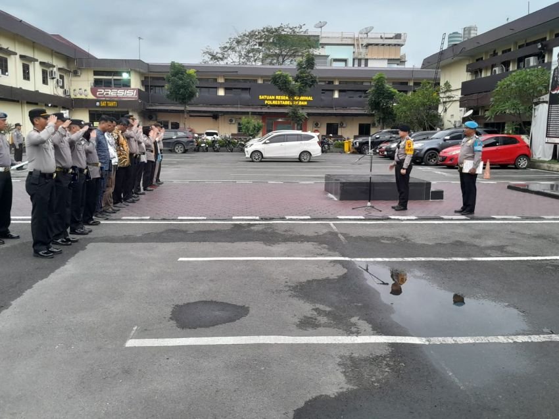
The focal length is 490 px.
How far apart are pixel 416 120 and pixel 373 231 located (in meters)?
29.9

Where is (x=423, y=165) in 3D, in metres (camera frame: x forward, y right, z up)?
(23.48, 6.85, 2.09)

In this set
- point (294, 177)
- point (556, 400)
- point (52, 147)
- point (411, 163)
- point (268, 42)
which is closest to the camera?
point (556, 400)

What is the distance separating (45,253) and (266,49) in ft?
173

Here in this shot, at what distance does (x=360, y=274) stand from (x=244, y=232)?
2884 millimetres

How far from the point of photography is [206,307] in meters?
4.91

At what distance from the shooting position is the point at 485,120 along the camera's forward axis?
3422 cm

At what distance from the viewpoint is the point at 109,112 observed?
139ft

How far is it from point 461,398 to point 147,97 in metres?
44.1

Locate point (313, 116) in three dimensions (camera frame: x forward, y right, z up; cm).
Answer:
(4691, 321, 879)

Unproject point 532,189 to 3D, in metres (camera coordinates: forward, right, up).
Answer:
(13.52, 6.91, 0.54)

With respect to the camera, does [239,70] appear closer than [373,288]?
No

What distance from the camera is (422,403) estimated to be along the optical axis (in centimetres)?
322

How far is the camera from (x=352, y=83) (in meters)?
47.0

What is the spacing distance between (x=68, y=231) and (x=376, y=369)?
5809 millimetres

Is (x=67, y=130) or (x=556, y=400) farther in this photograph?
(x=67, y=130)

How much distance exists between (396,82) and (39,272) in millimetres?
44912

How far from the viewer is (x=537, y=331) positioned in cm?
439

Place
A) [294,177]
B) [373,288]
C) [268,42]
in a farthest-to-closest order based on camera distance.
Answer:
1. [268,42]
2. [294,177]
3. [373,288]

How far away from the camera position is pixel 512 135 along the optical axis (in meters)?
22.8

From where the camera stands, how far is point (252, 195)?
42.4 ft

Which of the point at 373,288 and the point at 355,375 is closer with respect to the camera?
the point at 355,375

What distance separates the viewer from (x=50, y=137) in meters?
6.68
